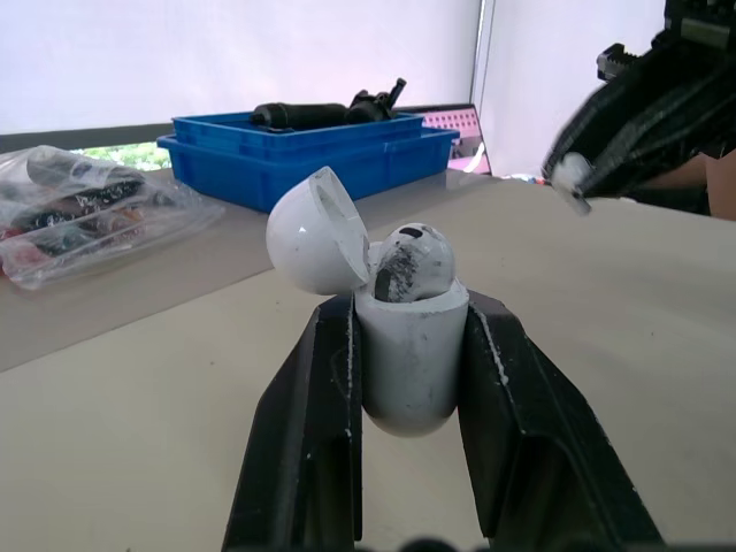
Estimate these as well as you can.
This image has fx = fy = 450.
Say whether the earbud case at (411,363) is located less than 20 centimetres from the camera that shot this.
Yes.

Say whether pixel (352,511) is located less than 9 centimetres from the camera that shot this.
Yes.

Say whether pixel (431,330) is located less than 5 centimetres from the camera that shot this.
No.

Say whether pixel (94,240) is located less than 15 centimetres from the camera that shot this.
No.

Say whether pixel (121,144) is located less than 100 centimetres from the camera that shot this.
Yes.

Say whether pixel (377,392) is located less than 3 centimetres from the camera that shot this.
No.

